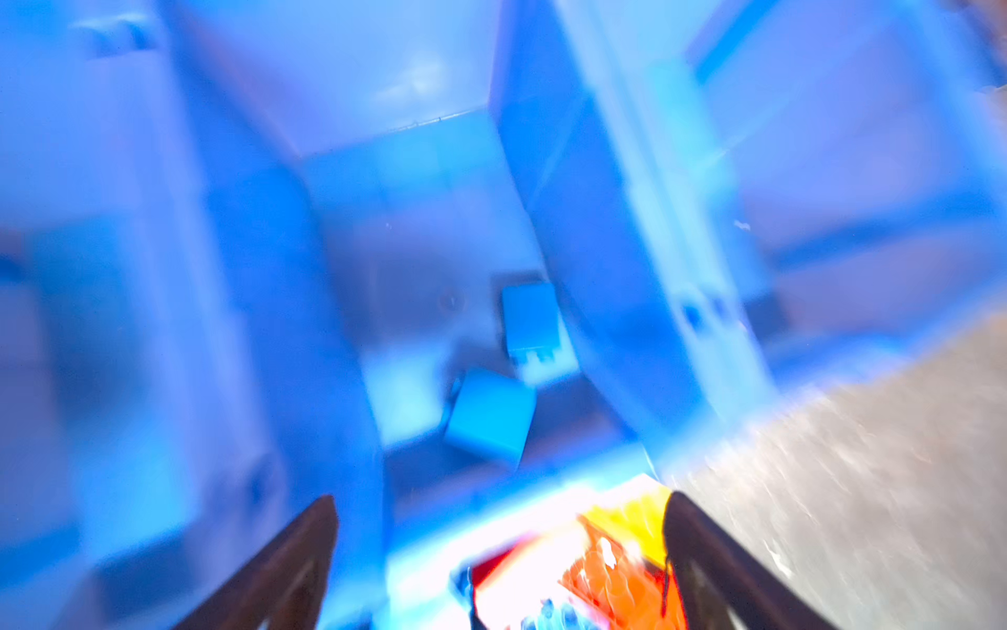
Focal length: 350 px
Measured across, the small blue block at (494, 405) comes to 4cm.
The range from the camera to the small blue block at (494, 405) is 19cm.
